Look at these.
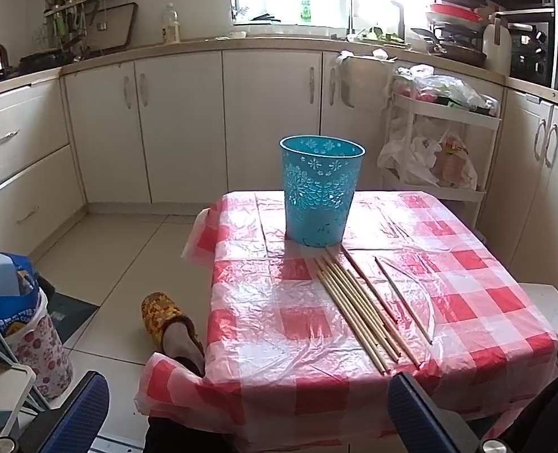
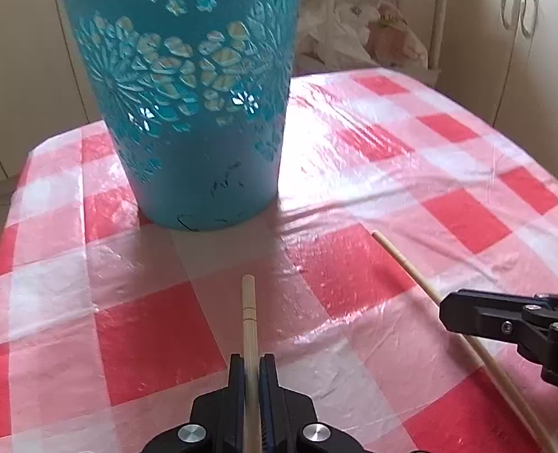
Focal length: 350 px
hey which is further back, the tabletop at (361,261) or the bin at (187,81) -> The tabletop, it's more distant.
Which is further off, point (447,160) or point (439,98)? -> Point (439,98) is farther.
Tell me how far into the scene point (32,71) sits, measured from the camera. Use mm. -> Estimated at 751 mm.
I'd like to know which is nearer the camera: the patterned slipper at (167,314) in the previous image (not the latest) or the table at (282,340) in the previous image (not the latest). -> The table is the nearer one.
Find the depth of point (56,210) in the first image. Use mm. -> I'd estimate 1325 mm.
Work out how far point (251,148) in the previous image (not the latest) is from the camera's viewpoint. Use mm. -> Maybe 1377 mm.
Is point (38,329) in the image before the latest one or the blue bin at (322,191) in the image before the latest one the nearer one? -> I'd say the blue bin at (322,191) in the image before the latest one.
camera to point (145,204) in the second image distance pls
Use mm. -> About 203 mm from the camera.
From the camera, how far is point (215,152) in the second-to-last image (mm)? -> Roughly 1399 mm from the viewpoint.
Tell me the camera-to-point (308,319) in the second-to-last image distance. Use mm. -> I'd estimate 413 mm.
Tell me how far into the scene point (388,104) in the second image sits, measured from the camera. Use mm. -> Approximately 367 mm.
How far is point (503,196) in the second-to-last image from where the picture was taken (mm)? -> 1160 mm.
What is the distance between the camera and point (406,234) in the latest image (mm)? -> It's roughly 210 mm from the lens.
